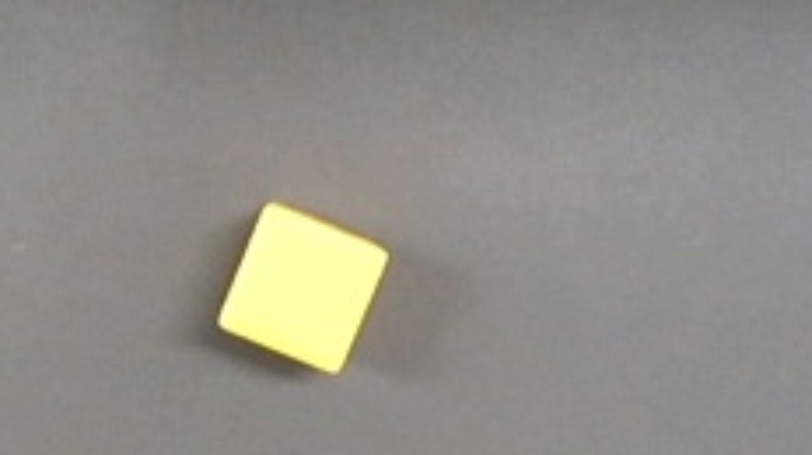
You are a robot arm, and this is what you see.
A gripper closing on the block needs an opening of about 50 mm.
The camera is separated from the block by 511 mm.
